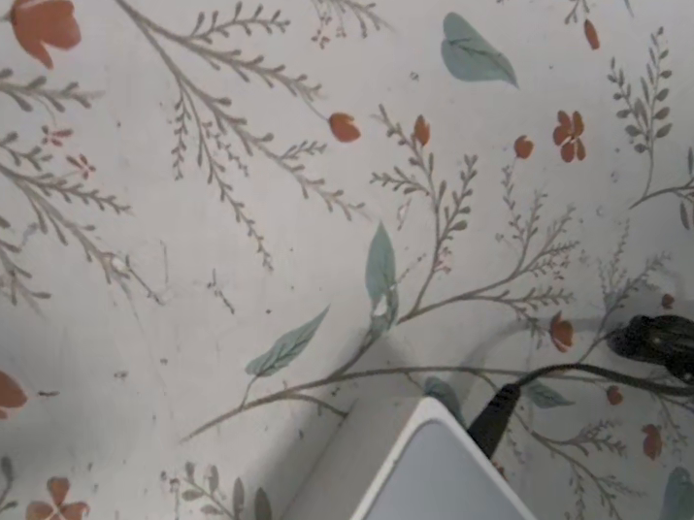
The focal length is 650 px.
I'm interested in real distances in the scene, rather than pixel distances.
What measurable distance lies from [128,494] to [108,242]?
52 mm

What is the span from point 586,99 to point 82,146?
178 millimetres

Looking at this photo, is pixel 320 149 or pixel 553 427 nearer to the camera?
pixel 320 149

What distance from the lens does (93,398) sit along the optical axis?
0.129 m

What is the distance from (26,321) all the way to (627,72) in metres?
0.225

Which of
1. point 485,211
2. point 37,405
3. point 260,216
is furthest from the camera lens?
point 485,211

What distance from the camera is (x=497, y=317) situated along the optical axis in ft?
0.695

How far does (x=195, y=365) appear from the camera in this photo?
146mm

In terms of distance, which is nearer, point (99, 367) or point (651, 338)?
point (99, 367)

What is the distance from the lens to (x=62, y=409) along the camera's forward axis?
12.4 centimetres

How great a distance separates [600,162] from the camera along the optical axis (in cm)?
25.3

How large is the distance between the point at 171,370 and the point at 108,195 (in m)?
0.039

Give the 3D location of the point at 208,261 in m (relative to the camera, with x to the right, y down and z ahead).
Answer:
(-0.033, 0.000, 0.152)

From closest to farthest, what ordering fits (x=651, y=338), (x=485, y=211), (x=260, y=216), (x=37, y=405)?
(x=37, y=405) < (x=260, y=216) < (x=485, y=211) < (x=651, y=338)

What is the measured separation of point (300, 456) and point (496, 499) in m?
0.049

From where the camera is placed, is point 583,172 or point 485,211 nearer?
point 485,211

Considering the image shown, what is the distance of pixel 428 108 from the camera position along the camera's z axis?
0.206m

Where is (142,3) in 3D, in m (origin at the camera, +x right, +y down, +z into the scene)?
(-0.048, -0.055, 0.151)

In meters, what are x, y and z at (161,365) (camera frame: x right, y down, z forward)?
(-0.042, 0.022, 0.141)

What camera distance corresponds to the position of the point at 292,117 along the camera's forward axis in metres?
0.174

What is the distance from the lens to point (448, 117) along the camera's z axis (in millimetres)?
211

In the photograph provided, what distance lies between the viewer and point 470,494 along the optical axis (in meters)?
0.164

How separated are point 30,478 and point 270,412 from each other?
60 millimetres
